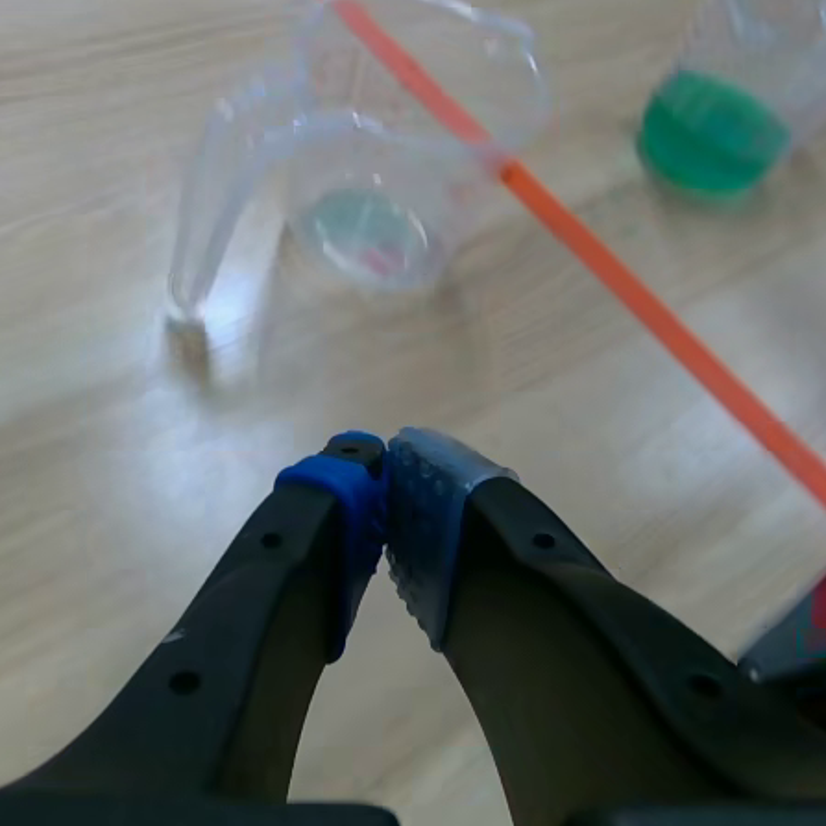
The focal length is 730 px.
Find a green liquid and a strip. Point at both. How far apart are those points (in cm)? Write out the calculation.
Green liquid: at (712, 139), depth ≈ 36.7 cm
Strip: at (777, 438), depth ≈ 30.9 cm
Offset in the image plane ≈ 15.3 cm
Depth offset = 36.7 − 30.9 = 5.8 cm
Straight-line distance = √(offset in the image plane² + depth offset²) = √(15.3² + 5.8²) = 16.4 cm
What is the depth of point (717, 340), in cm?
33.3
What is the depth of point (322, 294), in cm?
29.8
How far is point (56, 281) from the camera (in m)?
0.275
